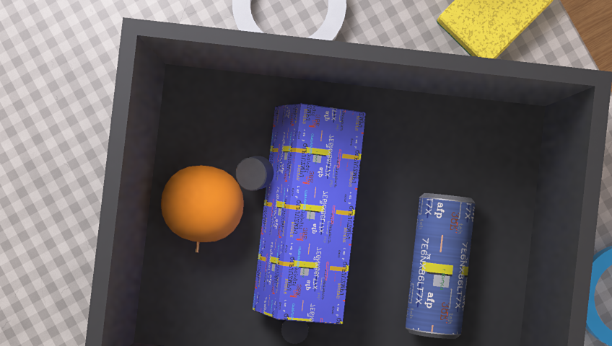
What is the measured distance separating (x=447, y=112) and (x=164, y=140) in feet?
0.91

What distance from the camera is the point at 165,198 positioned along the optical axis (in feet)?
3.96

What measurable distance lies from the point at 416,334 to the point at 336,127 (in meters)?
0.21

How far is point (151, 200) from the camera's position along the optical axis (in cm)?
126.6

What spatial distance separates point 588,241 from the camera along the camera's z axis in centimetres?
104.9

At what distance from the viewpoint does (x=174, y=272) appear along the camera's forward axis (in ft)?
4.15

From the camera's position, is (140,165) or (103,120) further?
(103,120)

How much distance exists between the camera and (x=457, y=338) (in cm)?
126.3

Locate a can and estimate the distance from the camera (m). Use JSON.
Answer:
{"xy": [440, 266], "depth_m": 1.212}

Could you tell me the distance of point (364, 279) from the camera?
126.4 centimetres

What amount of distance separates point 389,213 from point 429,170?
58 mm

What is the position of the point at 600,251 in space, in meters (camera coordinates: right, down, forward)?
(0.287, 0.076, 1.264)

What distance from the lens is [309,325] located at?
126.3 centimetres

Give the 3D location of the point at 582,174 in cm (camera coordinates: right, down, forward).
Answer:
(22.6, 0.1, 106.4)

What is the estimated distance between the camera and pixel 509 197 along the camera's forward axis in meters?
1.27

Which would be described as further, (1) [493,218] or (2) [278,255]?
(1) [493,218]

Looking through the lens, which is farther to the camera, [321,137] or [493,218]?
[493,218]

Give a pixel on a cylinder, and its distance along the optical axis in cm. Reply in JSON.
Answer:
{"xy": [254, 173], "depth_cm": 121.3}

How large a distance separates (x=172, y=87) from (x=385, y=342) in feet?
1.06
